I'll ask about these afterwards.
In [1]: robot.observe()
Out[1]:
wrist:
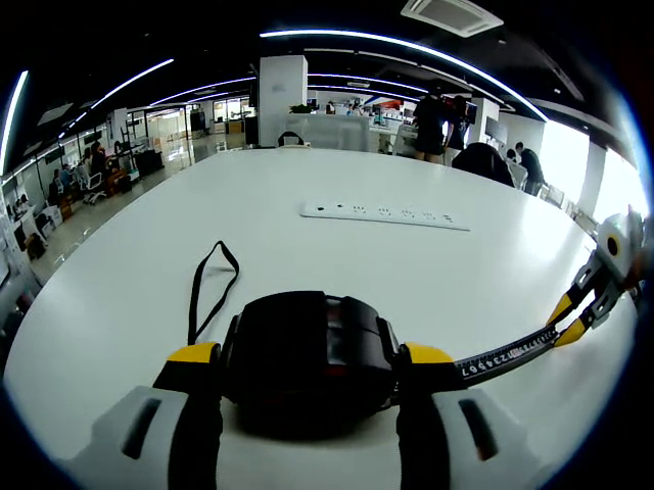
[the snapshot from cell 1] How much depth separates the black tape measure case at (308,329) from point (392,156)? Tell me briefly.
The gap is 714 millimetres.

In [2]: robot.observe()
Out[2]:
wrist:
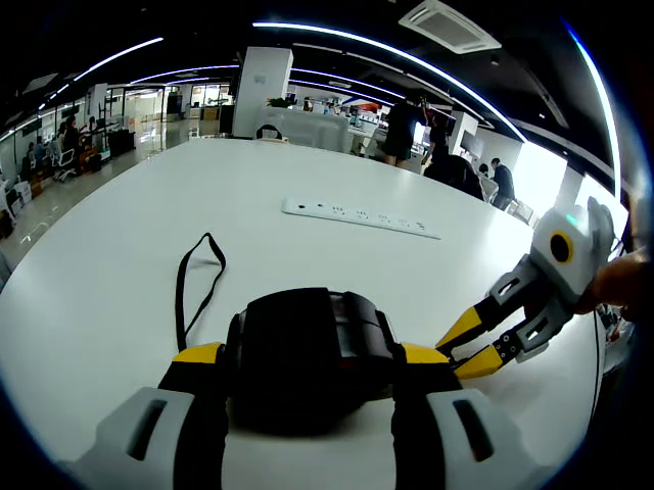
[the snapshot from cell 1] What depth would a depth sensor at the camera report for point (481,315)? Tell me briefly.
167 millimetres or so.

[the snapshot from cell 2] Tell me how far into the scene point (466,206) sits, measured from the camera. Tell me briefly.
Roughly 673 millimetres.

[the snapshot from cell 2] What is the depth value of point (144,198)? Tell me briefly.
I'd say 273 millimetres.

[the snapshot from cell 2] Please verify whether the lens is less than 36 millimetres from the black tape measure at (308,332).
nope

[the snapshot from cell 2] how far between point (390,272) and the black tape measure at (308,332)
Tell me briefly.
Roughly 198 millimetres in a straight line.

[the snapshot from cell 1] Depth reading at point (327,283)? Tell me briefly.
I'd say 206 millimetres.

